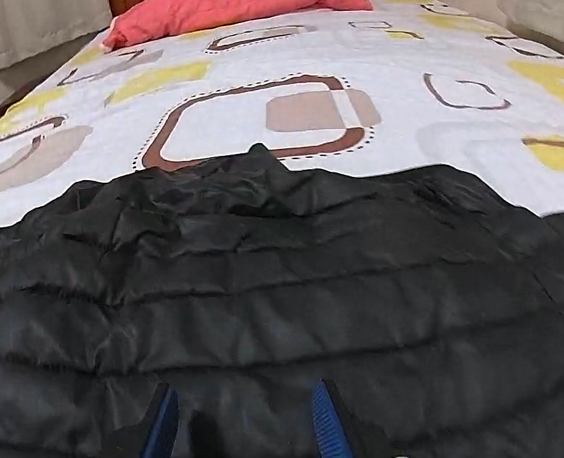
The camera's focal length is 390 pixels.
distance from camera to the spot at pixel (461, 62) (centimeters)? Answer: 59.5 centimeters.
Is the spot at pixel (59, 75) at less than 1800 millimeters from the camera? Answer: Yes.
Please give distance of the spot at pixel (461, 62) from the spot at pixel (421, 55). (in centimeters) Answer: 7.2 centimeters.
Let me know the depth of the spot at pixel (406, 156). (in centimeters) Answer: 35.1 centimeters.
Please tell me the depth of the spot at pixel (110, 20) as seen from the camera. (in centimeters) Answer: 142.5 centimeters.
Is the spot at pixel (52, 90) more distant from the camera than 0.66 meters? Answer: Yes.
